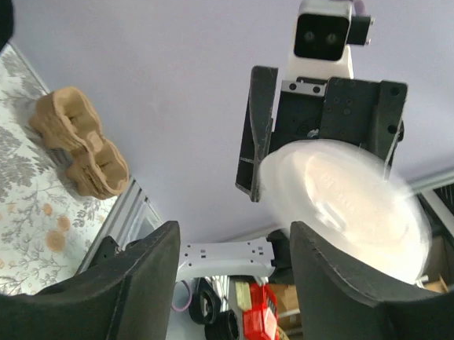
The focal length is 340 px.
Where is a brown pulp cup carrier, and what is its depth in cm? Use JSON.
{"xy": [64, 121], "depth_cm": 57.1}
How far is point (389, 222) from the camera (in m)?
0.19
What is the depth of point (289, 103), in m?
0.30
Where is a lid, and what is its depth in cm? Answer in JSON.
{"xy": [326, 190], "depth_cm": 19.0}
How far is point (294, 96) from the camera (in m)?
0.30
